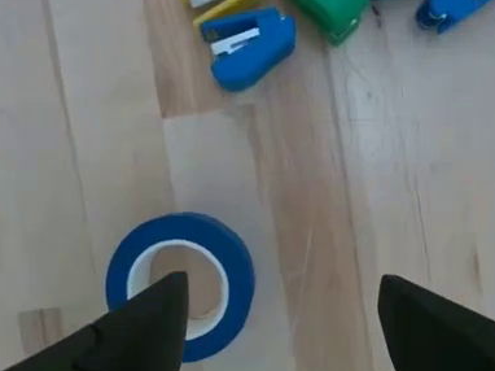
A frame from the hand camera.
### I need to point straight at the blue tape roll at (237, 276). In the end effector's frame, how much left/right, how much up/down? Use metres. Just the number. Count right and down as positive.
(-0.014, 0.026)

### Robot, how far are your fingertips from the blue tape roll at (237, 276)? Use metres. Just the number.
0.062

